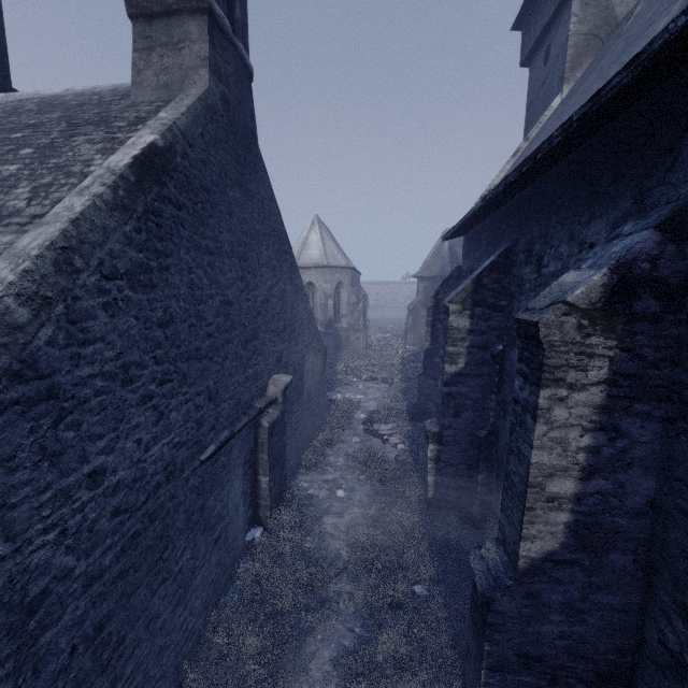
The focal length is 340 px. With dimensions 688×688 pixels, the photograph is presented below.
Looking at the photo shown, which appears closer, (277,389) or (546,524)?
(546,524)

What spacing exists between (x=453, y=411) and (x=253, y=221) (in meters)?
5.85

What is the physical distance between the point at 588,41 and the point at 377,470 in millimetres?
13696

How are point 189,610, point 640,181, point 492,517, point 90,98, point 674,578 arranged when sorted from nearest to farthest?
point 674,578, point 640,181, point 189,610, point 90,98, point 492,517

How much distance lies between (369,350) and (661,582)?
2888 cm

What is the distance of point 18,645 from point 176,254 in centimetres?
373

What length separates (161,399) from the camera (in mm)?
3992

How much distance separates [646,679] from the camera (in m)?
3.21

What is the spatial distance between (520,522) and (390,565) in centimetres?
403

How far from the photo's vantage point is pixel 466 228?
9.84 meters

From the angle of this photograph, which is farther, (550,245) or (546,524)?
(550,245)

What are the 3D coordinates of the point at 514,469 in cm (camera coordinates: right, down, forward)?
(182, 134, 367)

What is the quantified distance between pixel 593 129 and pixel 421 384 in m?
9.79

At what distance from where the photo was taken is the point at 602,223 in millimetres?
4047

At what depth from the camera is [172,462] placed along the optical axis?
425 centimetres

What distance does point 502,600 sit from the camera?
3500 millimetres

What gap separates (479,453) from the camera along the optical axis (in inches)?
297

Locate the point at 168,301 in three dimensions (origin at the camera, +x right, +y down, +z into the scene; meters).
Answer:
(-2.10, -0.51, 4.11)

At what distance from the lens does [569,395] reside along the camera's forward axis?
316 centimetres

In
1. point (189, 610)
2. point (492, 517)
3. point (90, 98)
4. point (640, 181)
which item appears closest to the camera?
point (640, 181)

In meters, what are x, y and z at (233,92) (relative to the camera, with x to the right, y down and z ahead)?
(-1.92, -4.38, 6.00)

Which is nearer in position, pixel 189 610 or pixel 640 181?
pixel 640 181

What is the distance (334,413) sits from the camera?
14.5 meters
